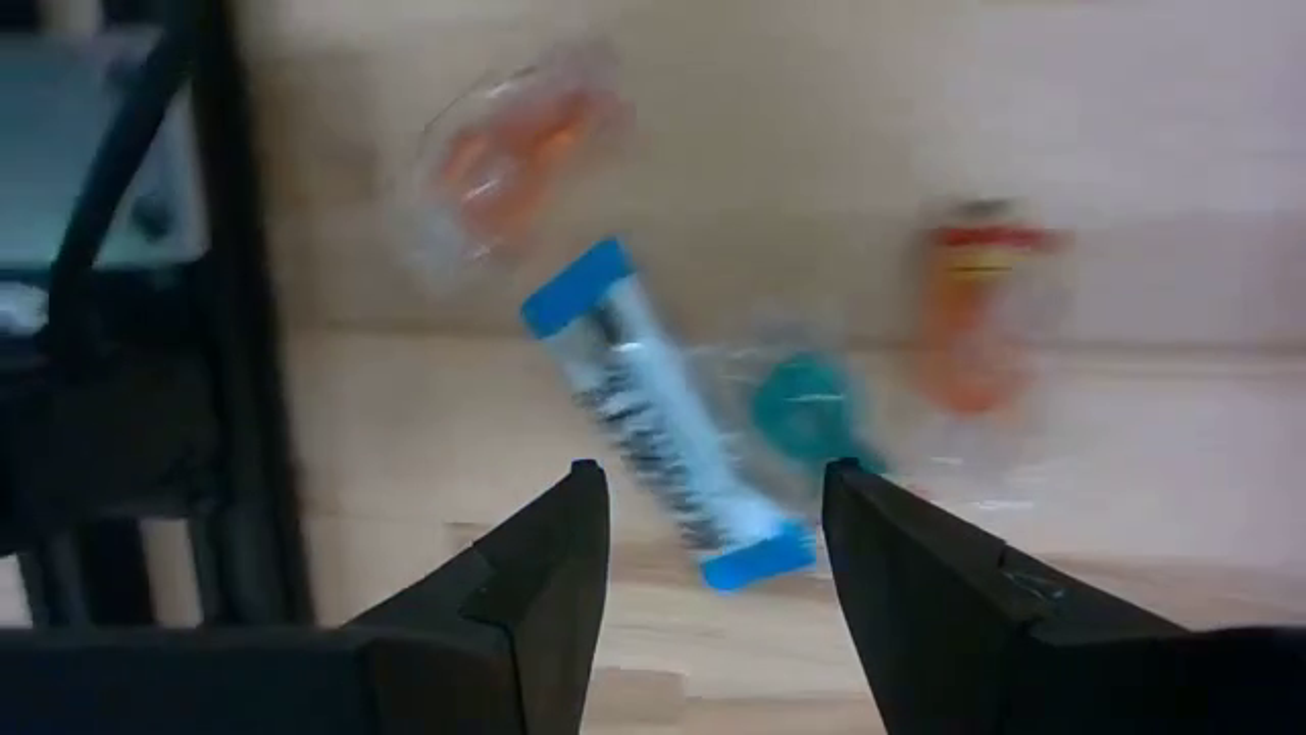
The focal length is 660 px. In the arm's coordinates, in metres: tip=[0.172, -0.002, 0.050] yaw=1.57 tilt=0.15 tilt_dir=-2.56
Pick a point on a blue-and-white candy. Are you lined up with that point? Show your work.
Blue-and-white candy: at (654, 425)
Where the gripper would land: (718, 395)
Error right in the image: about -0.015 m
Error up in the image: about -0.005 m
Image right, in the arm's axes = (cos(yaw), sin(yaw)) = (cos(1.57), sin(1.57)) = (0.001, 1.000)
Image up, in the arm's axes = (-sin(yaw), cos(yaw)) = (-1.000, 0.001)
Move = error right * image right + error up * image up = -0.015 * (0.001, 1.000) + (-0.005) * (-1.000, 0.001) = (0.005, -0.015) m
New position = tip + move = (0.172, -0.002) + (0.005, -0.015) = (0.177, -0.017) m
Length of the move = sqrt(0.005^2 + (-0.015)^2) = 0.016 m
Lined up (within 0.02 m)? 0.016 < 0.02, so yes
